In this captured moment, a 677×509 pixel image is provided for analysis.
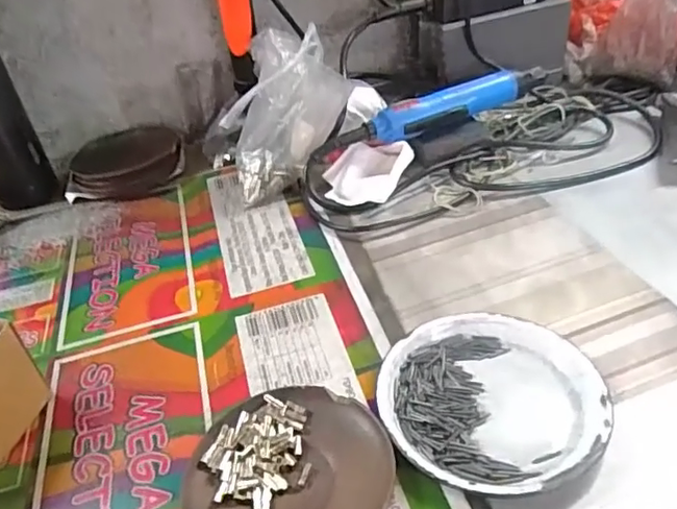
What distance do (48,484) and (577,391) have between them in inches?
12.87

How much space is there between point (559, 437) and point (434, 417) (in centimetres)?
7.2

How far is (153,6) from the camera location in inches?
25.07

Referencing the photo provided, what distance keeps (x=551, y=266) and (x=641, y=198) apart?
0.442 ft

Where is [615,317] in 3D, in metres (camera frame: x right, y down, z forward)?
(0.193, 0.044, 0.414)

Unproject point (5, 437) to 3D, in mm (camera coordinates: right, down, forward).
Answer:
(-209, 115, 372)

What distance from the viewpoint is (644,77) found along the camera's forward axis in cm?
66.8

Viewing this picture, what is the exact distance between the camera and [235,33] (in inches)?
24.08

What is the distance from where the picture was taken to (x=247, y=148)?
0.577 metres

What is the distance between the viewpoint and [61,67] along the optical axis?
2.092 feet

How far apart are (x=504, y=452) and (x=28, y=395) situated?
0.303m

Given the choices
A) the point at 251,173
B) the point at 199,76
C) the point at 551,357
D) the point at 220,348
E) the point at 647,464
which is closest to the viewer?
the point at 647,464

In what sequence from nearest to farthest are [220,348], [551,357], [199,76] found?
1. [551,357]
2. [220,348]
3. [199,76]

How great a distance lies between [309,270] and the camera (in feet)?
1.610

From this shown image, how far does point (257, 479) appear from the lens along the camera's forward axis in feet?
1.095

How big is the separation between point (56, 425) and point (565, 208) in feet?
1.437

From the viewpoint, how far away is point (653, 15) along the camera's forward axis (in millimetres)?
645

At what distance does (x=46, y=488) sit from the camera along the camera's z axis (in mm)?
355

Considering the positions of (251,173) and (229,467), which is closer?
(229,467)

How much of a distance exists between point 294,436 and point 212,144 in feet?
1.310

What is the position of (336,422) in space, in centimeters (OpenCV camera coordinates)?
(-0.1, 10.1, 35.5)

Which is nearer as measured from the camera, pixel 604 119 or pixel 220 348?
pixel 220 348
